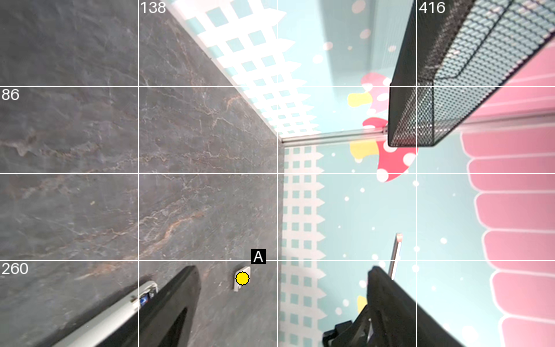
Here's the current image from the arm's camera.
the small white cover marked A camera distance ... 437 mm
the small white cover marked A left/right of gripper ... Left
